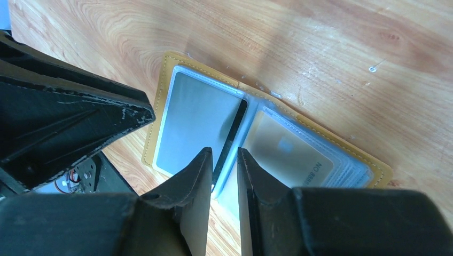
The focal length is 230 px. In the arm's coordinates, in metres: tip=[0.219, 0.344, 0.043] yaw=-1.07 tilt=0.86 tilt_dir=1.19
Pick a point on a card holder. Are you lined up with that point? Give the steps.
Card holder: pixel (216, 114)
Going straight down, the gripper lands at: (227, 148)
Error right in the image ≈ -0.008 m
Error up in the image ≈ 0.024 m
Image right, in the arm's axes = (cos(yaw), sin(yaw)) = (cos(-1.07), sin(-1.07)) = (0.480, -0.877)
Image up, in the arm's axes = (-sin(yaw), cos(yaw)) = (0.877, 0.480)
Move = error right × image right + error up × image up = -0.008 × (0.480, -0.877) + 0.024 × (0.877, 0.480) = (0.017, 0.019) m
Target = tip + move = (0.219, 0.344) + (0.017, 0.019) = (0.236, 0.363) m
Distance to move = √(0.017² + 0.019²) = 0.025 m
Lined up (within 0.02 m)? 0.025 ≥ 0.02, so no
